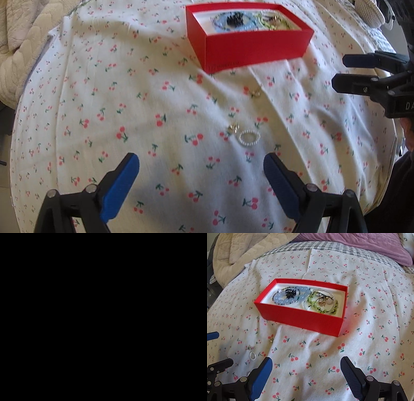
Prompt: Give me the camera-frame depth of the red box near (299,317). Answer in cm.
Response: 18.0

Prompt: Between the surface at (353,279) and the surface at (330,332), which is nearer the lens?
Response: surface at (330,332)

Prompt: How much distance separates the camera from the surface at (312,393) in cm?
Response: 12.9

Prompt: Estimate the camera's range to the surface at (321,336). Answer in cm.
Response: 19.5

